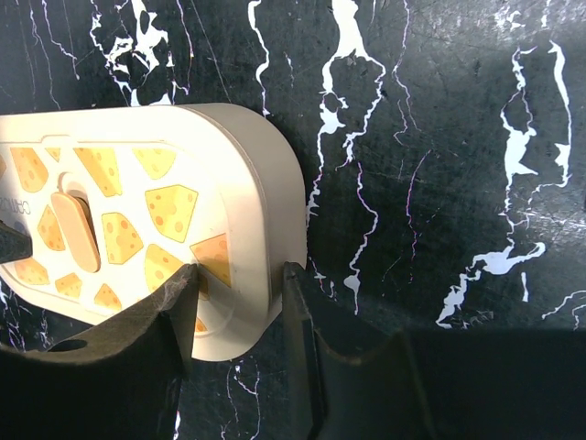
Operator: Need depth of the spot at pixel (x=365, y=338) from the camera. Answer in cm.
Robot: Approx. 7.8 cm
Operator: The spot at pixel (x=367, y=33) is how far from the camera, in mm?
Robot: Approx. 144 mm
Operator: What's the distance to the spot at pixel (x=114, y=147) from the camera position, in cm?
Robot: Approx. 14.5 cm
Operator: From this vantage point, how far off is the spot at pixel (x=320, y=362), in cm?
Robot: Approx. 6.5 cm
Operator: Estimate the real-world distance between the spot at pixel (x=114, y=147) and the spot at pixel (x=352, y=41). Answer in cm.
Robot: Approx. 9.6 cm
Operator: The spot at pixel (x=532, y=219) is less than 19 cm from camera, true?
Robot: Yes
